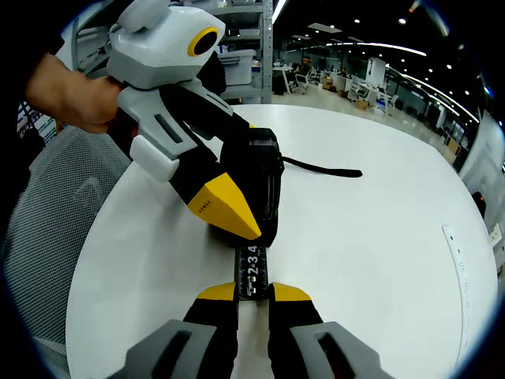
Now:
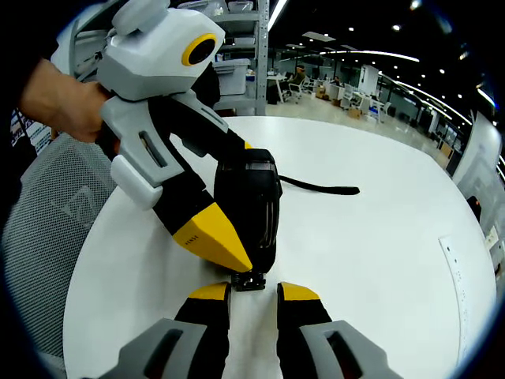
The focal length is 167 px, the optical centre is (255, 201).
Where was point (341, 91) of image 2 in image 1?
[348, 83]
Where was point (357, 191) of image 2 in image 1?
[360, 174]
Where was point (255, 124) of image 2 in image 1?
[260, 111]
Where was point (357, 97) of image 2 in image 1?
[364, 89]
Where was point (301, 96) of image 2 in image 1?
[308, 87]
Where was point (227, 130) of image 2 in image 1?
[232, 113]
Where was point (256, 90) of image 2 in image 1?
[262, 80]
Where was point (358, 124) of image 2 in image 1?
[365, 115]
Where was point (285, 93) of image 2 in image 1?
[291, 84]
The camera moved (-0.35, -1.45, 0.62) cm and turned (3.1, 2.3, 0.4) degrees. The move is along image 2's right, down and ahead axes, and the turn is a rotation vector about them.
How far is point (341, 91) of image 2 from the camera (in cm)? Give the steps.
In image 1: (348, 83)
Lens distortion: too large to triangulate
Depth ≈ 352.3 cm
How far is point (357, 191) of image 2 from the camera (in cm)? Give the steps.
In image 1: (360, 174)
Lens distortion: too large to triangulate
Depth ≈ 22.4 cm
